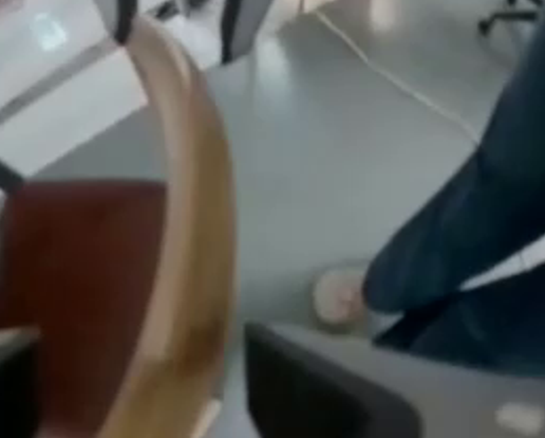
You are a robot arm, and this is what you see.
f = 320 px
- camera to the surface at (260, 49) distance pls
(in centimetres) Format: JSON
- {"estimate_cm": 111.4}
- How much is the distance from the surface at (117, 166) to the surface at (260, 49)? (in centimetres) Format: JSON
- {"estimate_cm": 68.6}
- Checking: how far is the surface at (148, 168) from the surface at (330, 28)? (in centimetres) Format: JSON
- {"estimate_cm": 87.1}
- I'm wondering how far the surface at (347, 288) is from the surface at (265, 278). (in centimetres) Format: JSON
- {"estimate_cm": 19.7}
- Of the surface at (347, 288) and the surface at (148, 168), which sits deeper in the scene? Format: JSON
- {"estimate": "surface at (148, 168)"}
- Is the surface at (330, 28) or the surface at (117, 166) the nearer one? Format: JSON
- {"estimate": "surface at (117, 166)"}
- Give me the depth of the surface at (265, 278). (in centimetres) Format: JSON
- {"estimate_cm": 82.6}
